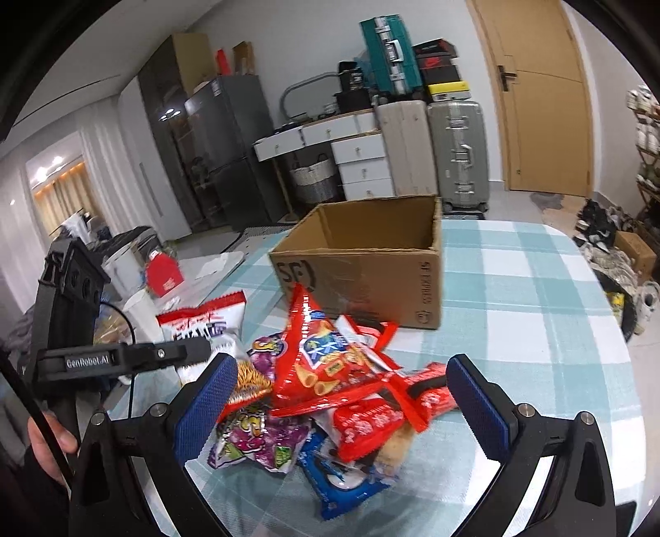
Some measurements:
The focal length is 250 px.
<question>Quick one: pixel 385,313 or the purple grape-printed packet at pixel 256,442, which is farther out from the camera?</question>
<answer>pixel 385,313</answer>
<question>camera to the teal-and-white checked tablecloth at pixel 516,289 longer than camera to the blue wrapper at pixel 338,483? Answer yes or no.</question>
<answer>yes</answer>
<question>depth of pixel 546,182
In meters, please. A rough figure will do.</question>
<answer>1.60 m</answer>
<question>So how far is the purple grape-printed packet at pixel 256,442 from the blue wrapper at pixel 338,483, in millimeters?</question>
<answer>80 mm</answer>
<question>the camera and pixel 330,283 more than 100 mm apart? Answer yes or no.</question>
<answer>yes</answer>
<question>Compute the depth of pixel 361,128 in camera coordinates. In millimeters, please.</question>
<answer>1482 mm</answer>
